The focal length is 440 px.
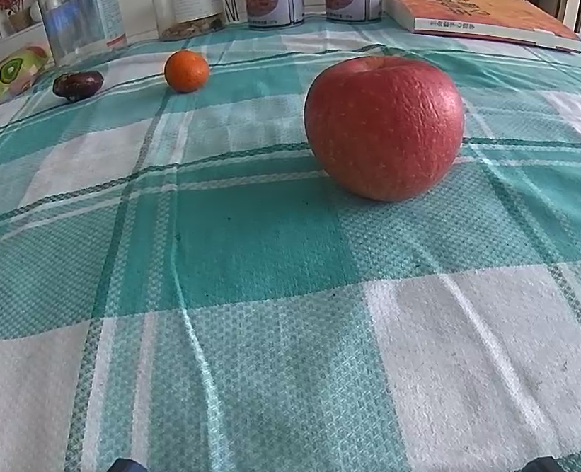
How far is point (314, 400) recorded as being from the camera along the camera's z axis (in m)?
0.116

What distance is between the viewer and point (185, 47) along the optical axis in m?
0.421

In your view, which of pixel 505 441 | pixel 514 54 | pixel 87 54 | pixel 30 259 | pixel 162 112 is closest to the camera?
pixel 505 441

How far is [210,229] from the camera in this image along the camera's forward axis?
180 mm

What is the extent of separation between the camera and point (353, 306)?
5.56 inches

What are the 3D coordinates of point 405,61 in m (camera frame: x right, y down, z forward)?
(0.046, -0.076, 0.170)

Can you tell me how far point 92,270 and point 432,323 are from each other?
136mm

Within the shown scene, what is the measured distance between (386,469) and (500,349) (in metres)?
0.056

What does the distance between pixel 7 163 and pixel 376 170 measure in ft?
0.901

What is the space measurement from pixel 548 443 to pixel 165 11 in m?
0.519

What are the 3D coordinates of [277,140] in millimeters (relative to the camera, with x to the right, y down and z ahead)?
(-7, -52, 232)

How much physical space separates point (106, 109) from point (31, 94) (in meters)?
0.191

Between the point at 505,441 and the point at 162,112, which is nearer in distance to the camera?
the point at 505,441

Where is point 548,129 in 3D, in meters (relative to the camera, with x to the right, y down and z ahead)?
(0.158, -0.076, 0.237)

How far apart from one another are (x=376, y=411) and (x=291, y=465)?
2.9 cm

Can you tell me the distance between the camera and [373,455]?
102 mm

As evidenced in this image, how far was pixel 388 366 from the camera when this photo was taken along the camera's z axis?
0.123m

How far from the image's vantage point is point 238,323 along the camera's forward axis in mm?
141

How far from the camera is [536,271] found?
149 mm

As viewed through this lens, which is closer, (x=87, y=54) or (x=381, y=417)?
(x=381, y=417)

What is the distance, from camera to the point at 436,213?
0.588ft

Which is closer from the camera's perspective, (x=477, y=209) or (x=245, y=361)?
(x=245, y=361)

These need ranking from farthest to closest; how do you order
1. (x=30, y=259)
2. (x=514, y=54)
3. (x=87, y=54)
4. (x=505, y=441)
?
1. (x=87, y=54)
2. (x=514, y=54)
3. (x=30, y=259)
4. (x=505, y=441)
